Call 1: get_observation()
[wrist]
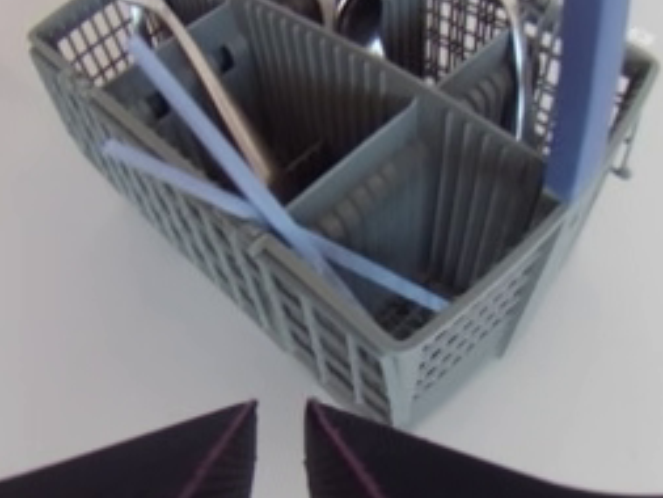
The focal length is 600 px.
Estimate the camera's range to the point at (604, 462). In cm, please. The depth of the point at (604, 462) is 22.7 cm.
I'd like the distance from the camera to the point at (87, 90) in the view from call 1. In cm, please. From where the picture was taken, the point at (87, 90) in the view from call 1 is about 21.4 cm away.
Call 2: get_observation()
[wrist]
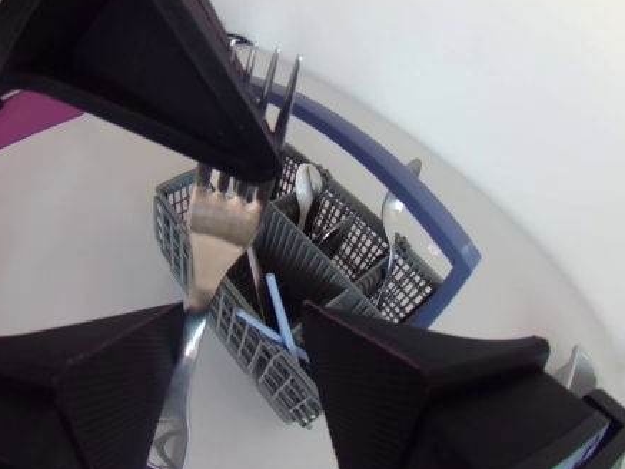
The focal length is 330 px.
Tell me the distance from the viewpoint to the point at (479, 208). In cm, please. The picture puts the point at (479, 208) at a depth of 58.4 cm.
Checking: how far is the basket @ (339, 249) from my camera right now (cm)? The basket @ (339, 249) has a depth from the camera of 31.6 cm.
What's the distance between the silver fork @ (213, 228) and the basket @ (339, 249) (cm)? Taking depth into account, the silver fork @ (213, 228) and the basket @ (339, 249) are 23.1 cm apart.
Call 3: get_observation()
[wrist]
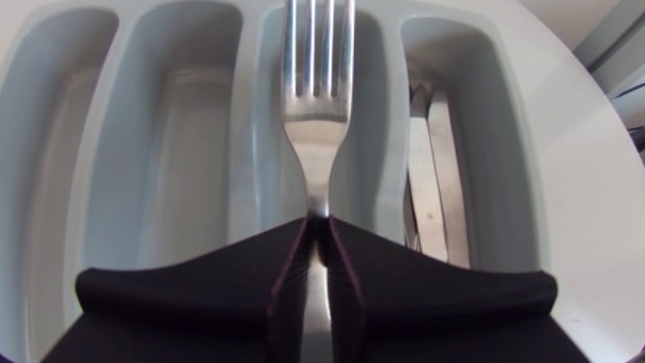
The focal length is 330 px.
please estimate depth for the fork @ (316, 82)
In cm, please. The estimated depth of the fork @ (316, 82) from the camera is 10.0 cm.
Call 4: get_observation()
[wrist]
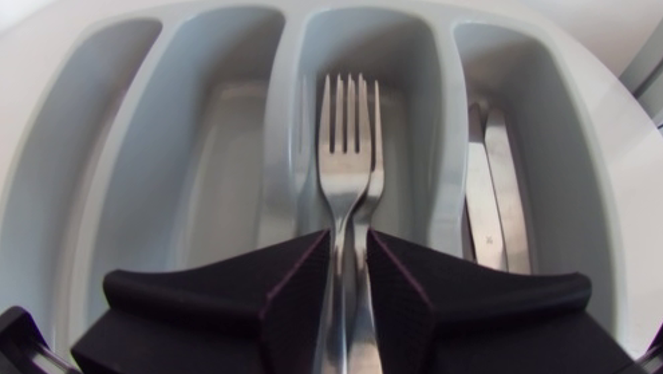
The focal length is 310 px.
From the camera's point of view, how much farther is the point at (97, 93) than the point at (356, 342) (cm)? The depth offset of the point at (97, 93) relative to the point at (356, 342) is 4.2 cm.
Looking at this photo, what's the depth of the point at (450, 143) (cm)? Seen from the camera, the point at (450, 143) lies at a depth of 10.6 cm.
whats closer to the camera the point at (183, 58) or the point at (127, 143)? Checking the point at (183, 58) against the point at (127, 143), the one with less depth is the point at (127, 143).
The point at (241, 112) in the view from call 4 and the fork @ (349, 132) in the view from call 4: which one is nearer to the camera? Looking at the point at (241, 112) in the view from call 4 and the fork @ (349, 132) in the view from call 4, the camera sits closer to the fork @ (349, 132) in the view from call 4.
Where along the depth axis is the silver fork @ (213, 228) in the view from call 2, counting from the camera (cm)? The z-distance from the camera to the silver fork @ (213, 228) in the view from call 2 is 9.3 cm.
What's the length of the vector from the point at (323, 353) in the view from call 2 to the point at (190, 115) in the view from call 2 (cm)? Between the point at (323, 353) in the view from call 2 and the point at (190, 115) in the view from call 2, the distance is 8.2 cm.
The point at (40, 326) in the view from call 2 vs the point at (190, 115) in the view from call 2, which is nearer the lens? The point at (40, 326) in the view from call 2 and the point at (190, 115) in the view from call 2 differ in depth, and the closer of them is the point at (190, 115) in the view from call 2.
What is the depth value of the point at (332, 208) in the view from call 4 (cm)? In camera coordinates, the point at (332, 208) in the view from call 4 has a depth of 12.4 cm.
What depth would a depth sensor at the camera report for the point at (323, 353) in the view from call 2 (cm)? The picture puts the point at (323, 353) in the view from call 2 at a depth of 10.2 cm.
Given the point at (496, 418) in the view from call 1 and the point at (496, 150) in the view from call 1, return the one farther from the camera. Given the point at (496, 418) in the view from call 1 and the point at (496, 150) in the view from call 1, the farther one from the lens is the point at (496, 418) in the view from call 1.
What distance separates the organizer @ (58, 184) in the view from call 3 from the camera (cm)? The distance between the lens and the organizer @ (58, 184) in the view from call 3 is 15.5 cm.
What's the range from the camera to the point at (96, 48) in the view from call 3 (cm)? The point at (96, 48) in the view from call 3 lies at roughly 15.2 cm from the camera.
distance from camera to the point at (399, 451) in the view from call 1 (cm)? Measured from the camera, the point at (399, 451) in the view from call 1 is 7.2 cm away.
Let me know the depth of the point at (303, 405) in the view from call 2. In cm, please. Seen from the camera, the point at (303, 405) in the view from call 2 lies at a depth of 19.9 cm.
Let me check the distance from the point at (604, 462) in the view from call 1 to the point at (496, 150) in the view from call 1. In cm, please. The segment joining the point at (604, 462) in the view from call 1 and the point at (496, 150) in the view from call 1 has a length of 14.4 cm.
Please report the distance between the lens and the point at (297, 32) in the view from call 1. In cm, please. From the lens, the point at (297, 32) in the view from call 1 is about 22.3 cm away.
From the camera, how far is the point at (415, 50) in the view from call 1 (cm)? Looking through the camera, the point at (415, 50) in the view from call 1 is about 25.9 cm away.
